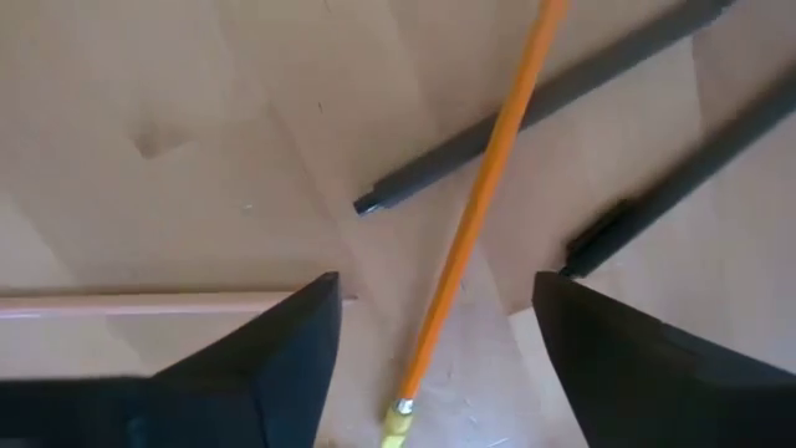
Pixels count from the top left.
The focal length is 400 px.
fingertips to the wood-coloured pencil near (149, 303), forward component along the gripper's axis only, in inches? 1.4 in
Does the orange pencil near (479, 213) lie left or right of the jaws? right
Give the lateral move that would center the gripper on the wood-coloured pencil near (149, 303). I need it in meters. 0.104 m left
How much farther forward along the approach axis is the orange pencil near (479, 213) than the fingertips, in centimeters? 3.1 cm
